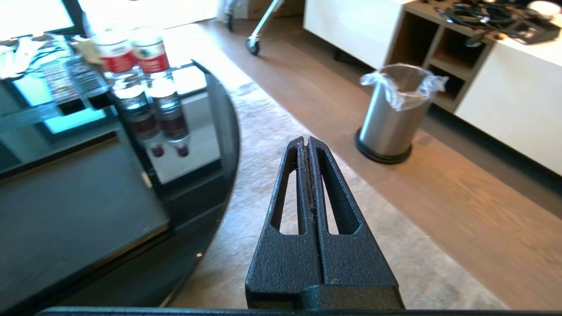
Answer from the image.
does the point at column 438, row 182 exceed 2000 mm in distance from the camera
Nope.

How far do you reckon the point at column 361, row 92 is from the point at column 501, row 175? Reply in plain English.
The distance from the point at column 361, row 92 to the point at column 501, row 175 is 701 mm.

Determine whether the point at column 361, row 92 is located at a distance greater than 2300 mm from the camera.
Nope.

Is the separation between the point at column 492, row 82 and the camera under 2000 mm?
Yep.

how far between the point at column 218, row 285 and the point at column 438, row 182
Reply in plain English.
The distance separating the point at column 218, row 285 and the point at column 438, row 182 is roughly 848 mm.

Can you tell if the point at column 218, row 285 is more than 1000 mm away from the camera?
Nope.

